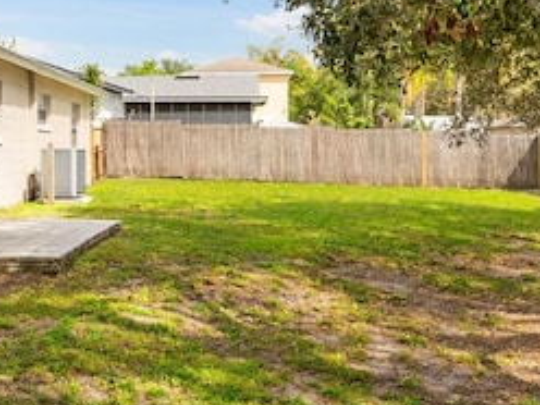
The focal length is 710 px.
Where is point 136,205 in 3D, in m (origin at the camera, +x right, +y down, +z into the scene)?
(-2.63, 0.05, 13.55)

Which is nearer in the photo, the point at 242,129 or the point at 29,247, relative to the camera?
the point at 29,247

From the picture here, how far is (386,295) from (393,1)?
9.51 feet

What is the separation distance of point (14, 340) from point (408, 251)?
19.3 ft

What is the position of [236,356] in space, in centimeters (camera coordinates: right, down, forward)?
(-24, 101, 477)

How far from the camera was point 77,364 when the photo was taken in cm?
430

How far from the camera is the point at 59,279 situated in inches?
257

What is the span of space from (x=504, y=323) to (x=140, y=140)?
17.7 meters

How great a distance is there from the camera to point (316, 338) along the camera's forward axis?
530cm

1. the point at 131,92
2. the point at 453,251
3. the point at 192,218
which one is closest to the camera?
the point at 453,251

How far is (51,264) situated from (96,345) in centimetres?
229

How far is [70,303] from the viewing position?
571 centimetres

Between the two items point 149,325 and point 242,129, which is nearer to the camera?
point 149,325

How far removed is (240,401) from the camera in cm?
394

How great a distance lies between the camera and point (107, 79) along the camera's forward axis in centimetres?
3240

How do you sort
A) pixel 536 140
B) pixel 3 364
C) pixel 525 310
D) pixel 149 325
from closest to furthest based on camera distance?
pixel 3 364 → pixel 149 325 → pixel 525 310 → pixel 536 140

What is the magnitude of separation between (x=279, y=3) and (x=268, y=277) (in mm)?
2927

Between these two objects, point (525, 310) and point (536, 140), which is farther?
point (536, 140)

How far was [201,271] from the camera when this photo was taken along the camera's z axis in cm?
743

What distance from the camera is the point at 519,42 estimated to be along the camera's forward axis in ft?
14.1

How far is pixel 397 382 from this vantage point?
14.6ft

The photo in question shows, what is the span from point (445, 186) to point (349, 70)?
54.3 feet

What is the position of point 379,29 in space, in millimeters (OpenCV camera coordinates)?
(829, -1335, 5416)
